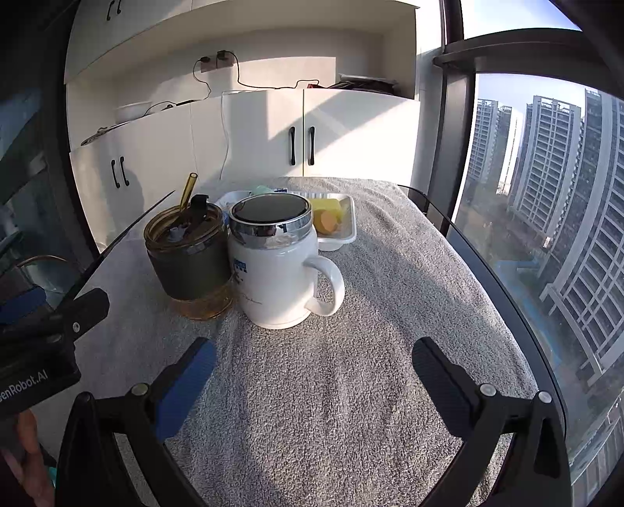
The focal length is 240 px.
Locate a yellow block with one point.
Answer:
(328, 205)

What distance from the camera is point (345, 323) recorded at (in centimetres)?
25.5

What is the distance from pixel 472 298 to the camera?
0.924ft

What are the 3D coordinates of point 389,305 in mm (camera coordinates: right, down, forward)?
(92, 42, 275)

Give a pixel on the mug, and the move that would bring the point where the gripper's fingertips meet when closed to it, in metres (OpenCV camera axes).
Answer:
(273, 269), offset (-0.034, -0.037, 0.070)

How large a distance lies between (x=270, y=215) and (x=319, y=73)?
1079mm

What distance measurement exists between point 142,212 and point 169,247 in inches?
35.65

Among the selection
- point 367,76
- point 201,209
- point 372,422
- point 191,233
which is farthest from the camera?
point 367,76

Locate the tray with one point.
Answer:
[343, 238]

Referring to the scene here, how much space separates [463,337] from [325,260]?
0.188 metres

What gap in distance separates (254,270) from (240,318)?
3.31 inches

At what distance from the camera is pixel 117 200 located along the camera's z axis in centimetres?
76.5

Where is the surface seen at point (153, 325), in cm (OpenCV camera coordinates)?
(-19.2, 6.6, 23.8)

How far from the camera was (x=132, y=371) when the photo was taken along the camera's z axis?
0.185 meters

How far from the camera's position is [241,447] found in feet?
0.480

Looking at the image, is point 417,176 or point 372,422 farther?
point 417,176

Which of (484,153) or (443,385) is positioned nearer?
(443,385)

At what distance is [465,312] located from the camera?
0.257m

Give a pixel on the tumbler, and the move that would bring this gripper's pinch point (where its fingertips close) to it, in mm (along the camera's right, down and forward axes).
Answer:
(191, 254), offset (-109, -51, 64)

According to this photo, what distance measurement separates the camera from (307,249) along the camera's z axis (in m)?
0.208

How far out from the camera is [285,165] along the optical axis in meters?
0.742
